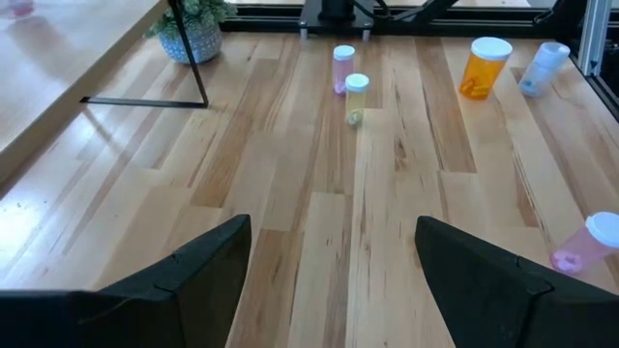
The gripper's remaining advance to be level with the pink bottle near x=592, y=245 is 10.2 cm.
The planar move that aligns the end effector with the yellowish bottle near x=490, y=48 is 20.5 cm to the right and 7.3 cm up.
To aim the arm at the pink bottle near x=592, y=245, jog it 19.7 cm to the right and 7.0 cm down.
The forward distance from the fingertips along the gripper's pointing direction to the yellowish bottle near x=490, y=48 is 31.0 cm.
